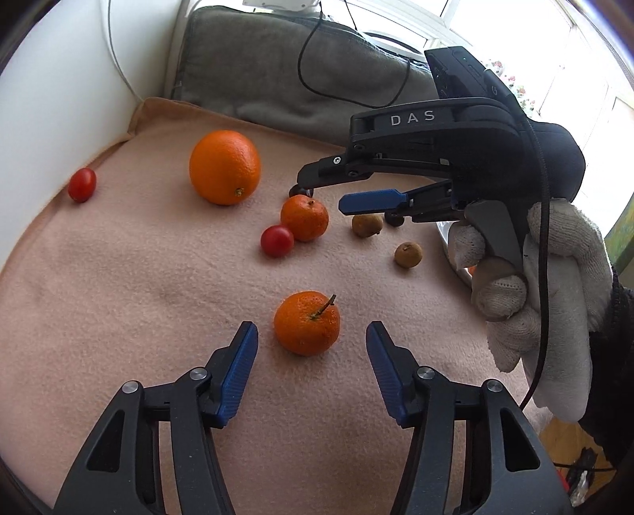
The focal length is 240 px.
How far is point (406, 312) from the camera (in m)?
0.182
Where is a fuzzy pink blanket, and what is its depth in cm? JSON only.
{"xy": [119, 297], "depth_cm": 11.4}
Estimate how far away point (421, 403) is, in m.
0.065
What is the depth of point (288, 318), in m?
0.123
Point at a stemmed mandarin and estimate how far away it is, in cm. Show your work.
Location: (307, 323)
Edges: (283, 300), (330, 347)
Size in the image = √((330 − 283)² + (347 − 300)²) = 66 px
True size ≈ 3.6 cm
Distance from the camera = focal length × true size ÷ size in the image = 240 × 3.6 ÷ 66 = 13.1 cm
